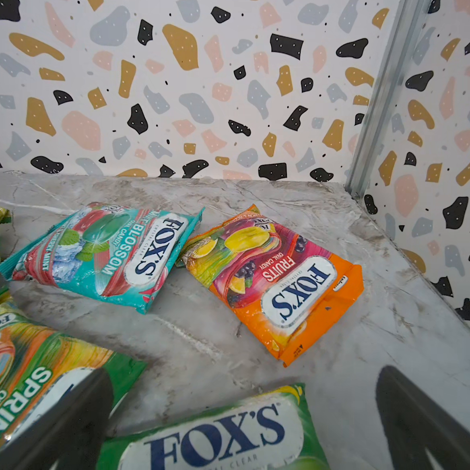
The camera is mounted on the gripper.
If the gripper were to line up with the teal packet at pixel (107, 254), would it shift left or right?
Answer: left
How far left or right of the fingertips is the green packet at pixel (255, 433)? A rough figure will do.
Answer: 7 millimeters right
Where does the orange packet at pixel (287, 286) sit laterally compared with the fingertips? A rough figure will do.
Answer: 41 millimeters right
What's the approach distance from the fingertips to the teal packet at pixel (107, 254)? A rough figure will do.
Answer: 154 millimeters
